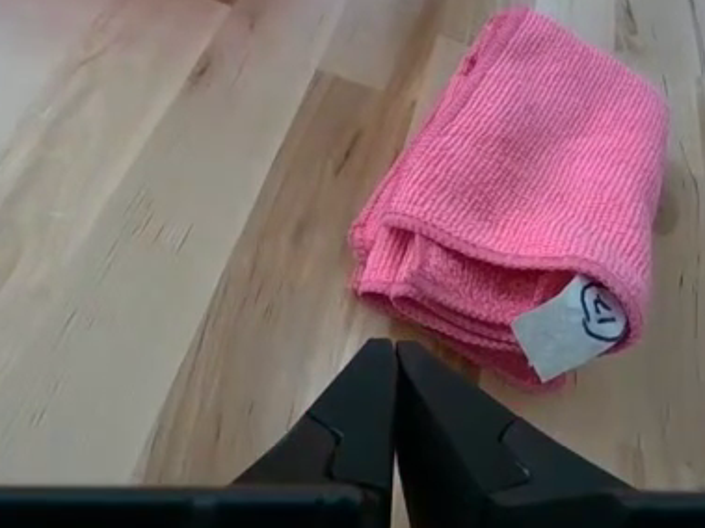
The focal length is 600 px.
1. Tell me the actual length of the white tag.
approximately 29 millimetres
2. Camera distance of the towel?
approximately 186 millimetres
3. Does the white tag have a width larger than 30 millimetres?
no
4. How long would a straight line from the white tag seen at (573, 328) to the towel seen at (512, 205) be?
approximately 42 millimetres
